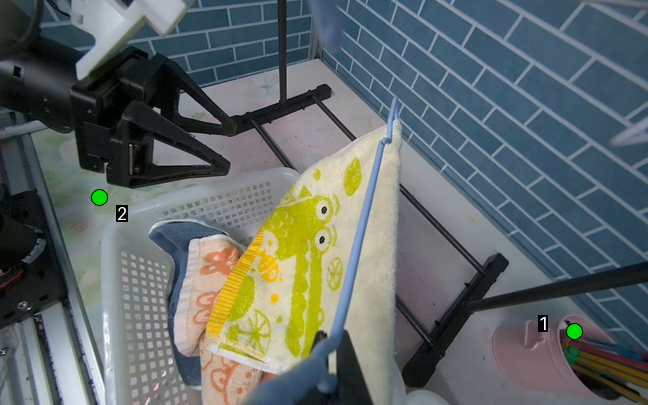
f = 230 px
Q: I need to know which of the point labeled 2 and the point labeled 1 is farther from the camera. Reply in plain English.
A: The point labeled 2 is deeper.
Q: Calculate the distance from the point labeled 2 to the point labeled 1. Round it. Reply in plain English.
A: Straight line: 78 cm.
